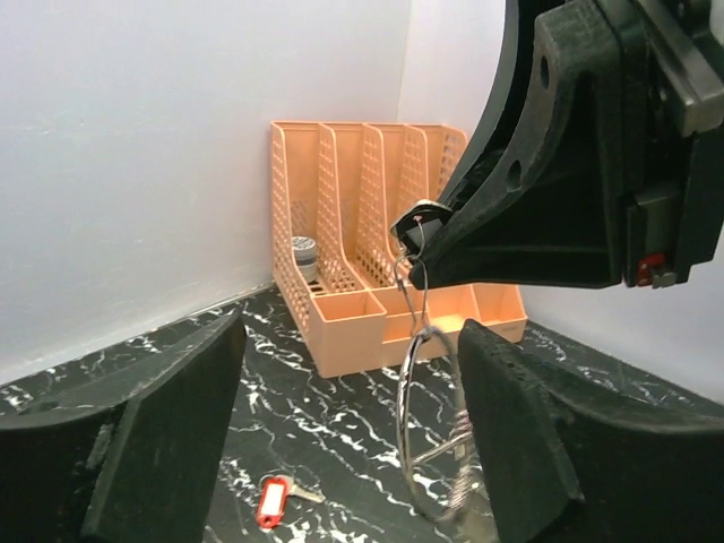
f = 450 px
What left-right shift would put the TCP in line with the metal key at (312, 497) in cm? Left 3.7 cm.
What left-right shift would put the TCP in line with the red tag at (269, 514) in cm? Left 7.4 cm.
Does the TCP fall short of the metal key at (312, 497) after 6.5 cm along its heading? No.
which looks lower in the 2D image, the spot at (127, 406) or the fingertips The spot at (127, 406).
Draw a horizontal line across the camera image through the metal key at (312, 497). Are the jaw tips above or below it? Above.
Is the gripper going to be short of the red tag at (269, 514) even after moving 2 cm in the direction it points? No.
